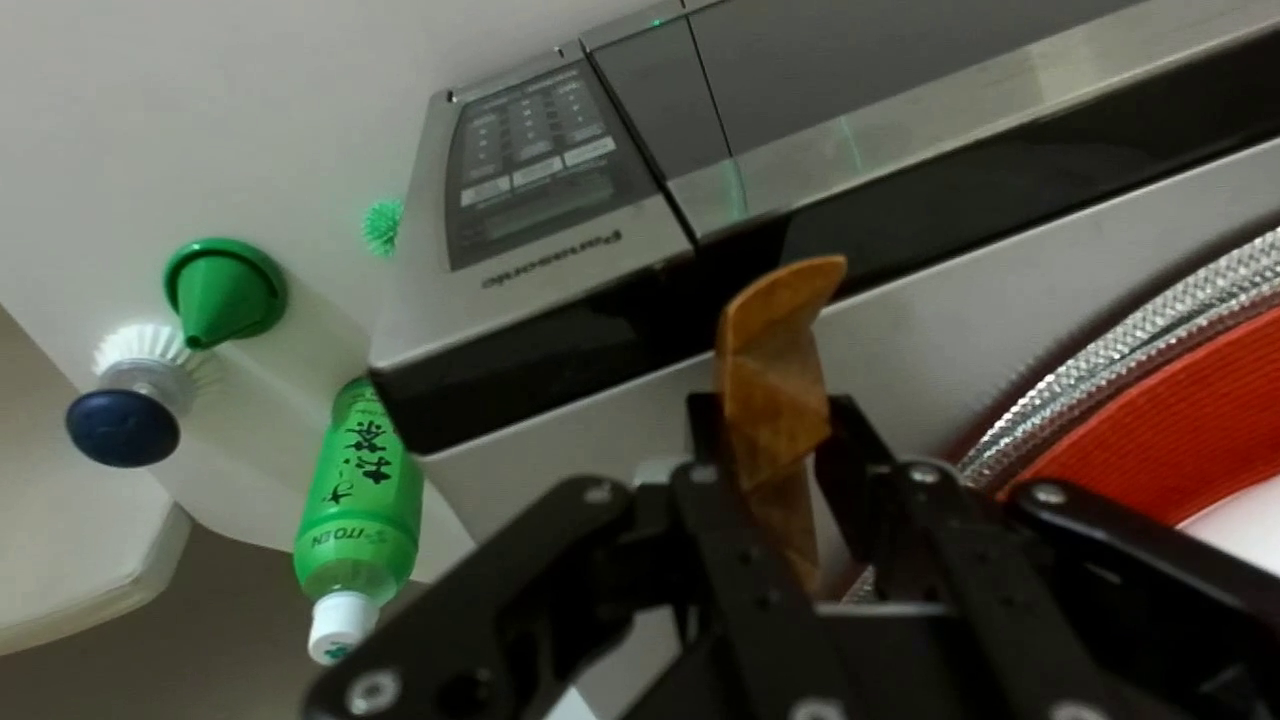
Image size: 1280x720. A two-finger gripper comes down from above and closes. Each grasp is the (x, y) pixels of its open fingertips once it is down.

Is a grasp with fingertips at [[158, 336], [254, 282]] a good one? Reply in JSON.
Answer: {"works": true}

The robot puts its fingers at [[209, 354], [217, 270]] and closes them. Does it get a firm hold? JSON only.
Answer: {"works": true}

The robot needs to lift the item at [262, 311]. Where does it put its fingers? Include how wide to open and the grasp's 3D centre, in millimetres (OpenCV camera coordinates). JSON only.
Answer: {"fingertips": [[155, 284], [263, 349]], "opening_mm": 67, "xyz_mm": [-259, -27, 441]}

